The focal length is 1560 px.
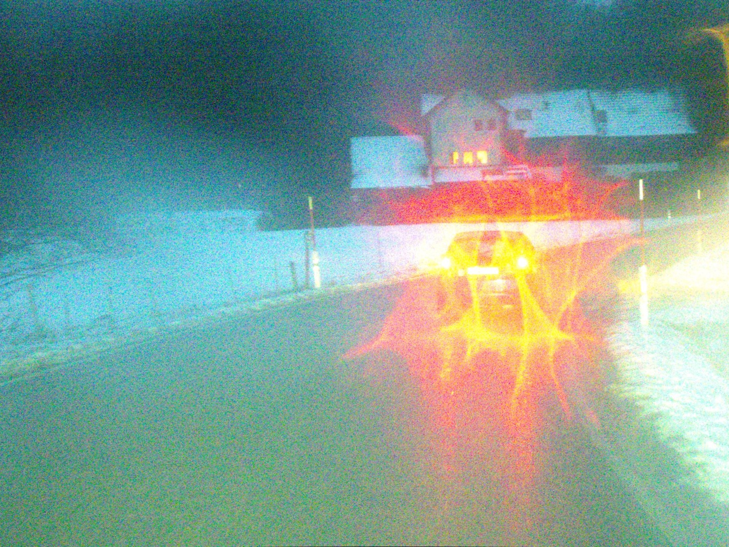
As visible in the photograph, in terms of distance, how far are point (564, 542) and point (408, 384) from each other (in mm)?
8114

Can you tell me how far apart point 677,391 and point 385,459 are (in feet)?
17.3

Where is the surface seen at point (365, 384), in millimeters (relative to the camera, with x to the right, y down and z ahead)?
(11, 1166, 16479)

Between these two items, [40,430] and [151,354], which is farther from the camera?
[151,354]

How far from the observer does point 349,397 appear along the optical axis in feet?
49.5

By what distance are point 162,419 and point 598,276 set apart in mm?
12307

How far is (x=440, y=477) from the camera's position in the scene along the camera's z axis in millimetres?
10421

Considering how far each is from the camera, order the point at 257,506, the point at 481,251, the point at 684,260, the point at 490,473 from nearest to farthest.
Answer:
1. the point at 257,506
2. the point at 490,473
3. the point at 684,260
4. the point at 481,251

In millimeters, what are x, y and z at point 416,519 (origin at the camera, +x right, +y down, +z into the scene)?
(293, 1372, 8751)

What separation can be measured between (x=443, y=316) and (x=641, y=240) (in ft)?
11.8

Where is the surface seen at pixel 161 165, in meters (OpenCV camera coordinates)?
(-5.01, -2.66, 38.62)

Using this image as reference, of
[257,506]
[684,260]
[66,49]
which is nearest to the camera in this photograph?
[257,506]

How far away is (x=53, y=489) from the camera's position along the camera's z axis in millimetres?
9490

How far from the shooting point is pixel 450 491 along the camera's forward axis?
31.8 ft

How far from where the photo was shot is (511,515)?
8.94 metres

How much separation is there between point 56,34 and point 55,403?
24.9 m

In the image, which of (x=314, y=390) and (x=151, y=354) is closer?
(x=314, y=390)

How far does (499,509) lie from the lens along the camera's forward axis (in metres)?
9.07

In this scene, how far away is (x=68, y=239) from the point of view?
39914 mm

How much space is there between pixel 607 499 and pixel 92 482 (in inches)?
127

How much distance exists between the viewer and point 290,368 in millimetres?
17697

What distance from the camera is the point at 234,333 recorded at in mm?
23409

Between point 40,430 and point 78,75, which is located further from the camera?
point 78,75
